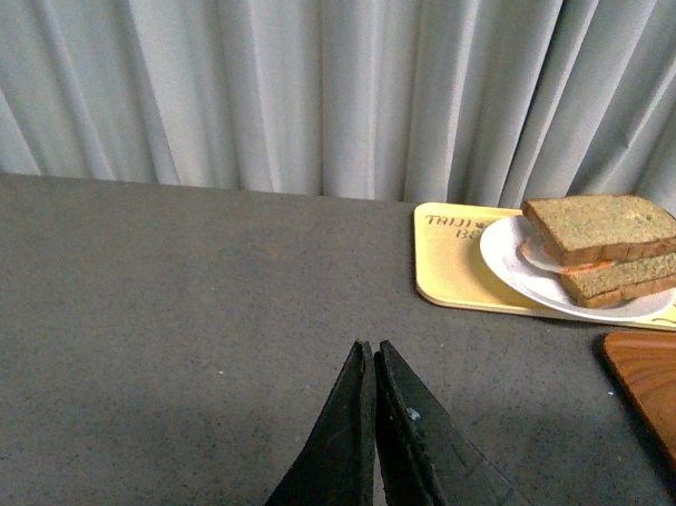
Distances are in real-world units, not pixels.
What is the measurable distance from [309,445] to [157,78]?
2.103 feet

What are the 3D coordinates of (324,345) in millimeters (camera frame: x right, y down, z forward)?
(-13, 88, 424)

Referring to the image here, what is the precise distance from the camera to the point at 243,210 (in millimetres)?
665

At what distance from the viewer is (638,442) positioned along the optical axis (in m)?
0.345

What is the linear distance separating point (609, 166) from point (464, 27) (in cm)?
28.3

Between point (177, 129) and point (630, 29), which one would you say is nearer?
point (630, 29)

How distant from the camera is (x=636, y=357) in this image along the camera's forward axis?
41.6 cm

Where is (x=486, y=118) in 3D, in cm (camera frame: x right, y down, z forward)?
(20.8, -19.0, 63.0)

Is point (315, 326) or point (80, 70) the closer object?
point (315, 326)

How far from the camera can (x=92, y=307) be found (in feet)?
1.526

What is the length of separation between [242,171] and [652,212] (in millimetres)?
542

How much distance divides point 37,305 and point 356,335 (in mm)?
344

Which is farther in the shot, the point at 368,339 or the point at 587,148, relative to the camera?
the point at 587,148

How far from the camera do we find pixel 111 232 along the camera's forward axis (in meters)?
0.602

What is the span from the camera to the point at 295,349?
16.50 inches

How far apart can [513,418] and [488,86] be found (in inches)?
17.43

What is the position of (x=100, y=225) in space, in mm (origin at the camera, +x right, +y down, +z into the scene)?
(-335, -39, 619)

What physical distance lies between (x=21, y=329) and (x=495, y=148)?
2.010ft

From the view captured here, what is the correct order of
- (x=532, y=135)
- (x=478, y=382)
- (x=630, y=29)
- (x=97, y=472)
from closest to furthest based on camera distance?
(x=97, y=472) < (x=478, y=382) < (x=630, y=29) < (x=532, y=135)

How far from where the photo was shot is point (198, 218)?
0.642m

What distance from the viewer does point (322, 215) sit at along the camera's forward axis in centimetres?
65.7

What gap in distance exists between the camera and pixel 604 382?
395mm

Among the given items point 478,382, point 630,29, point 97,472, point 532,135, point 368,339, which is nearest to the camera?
point 97,472
